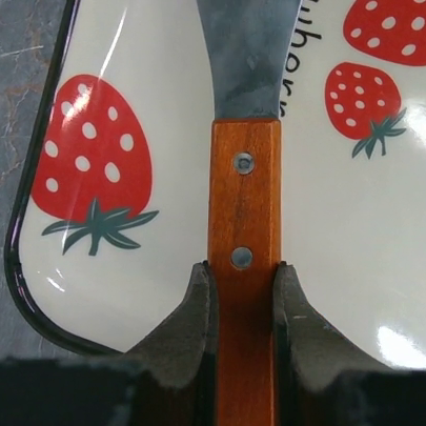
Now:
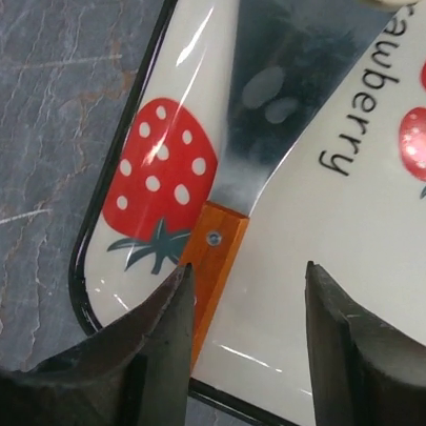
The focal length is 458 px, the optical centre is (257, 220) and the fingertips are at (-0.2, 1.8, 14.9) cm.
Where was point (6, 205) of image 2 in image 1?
out of view
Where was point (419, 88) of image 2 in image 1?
[342, 43]
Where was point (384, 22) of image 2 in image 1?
out of view
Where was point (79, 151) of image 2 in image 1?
[11, 148]
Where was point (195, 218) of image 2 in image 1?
[128, 195]
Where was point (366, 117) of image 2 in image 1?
[291, 77]
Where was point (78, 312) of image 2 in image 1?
[20, 304]
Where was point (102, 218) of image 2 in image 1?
[32, 202]
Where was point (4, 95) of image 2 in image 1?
out of view
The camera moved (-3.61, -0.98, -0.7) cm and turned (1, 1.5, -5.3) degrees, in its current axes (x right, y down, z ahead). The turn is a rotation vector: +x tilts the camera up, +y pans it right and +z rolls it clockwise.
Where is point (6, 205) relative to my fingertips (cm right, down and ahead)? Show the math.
Same point in image 1: out of view, so can't triangulate
Depth ≈ 24.6 cm
Right of the camera = (x - centre x) × depth / focal length = (6 - 257) × 24.6 / 458 = -13.5 cm
Down from the camera = (y - centre y) × depth / focal length = (205 - 220) × 24.6 / 458 = -0.8 cm
From the fingertips = (right, down, depth) - fingertips = (-13.5, -0.8, 24.6) - (-0.2, 1.8, 14.9) = (-13.3, -2.6, 9.7) cm
Would closing now pinch that exact spot? no
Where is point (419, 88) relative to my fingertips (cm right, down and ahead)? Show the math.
Same point in image 1: (342, 43)
Lens distortion: small
With the camera's turn undone = (342, 43) rotated by (-1, -1.5, 5.3) degrees = (345, 61)
Shift in x = 345 - 419 = -74 px
Pixels from centre = 345 - 257 = 88 px
Depth = (focal length × move right - pixels from centre × move ahead) / shift = (458 × (-3.61) - 88 × (-0.7)) / (-74) = (-1653.38 - (-61.6)) / (-74) = -1591.78 / (-74) = 21.5 cm
Right of the camera = (x - centre x) × depth / focal length = (419 - 257) × 21.5 / 458 = 7.6 cm
Down from the camera = (y - centre y) × depth / focal length = (88 - 220) × 21.5 / 458 = -6.2 cm
From the fingertips = (right, down, depth) - fingertips = (7.6, -6.2, 21.5) - (-0.2, 1.8, 14.9) = (7.8, -8.0, 6.6) cm
Would closing now pinch that exact spot? no
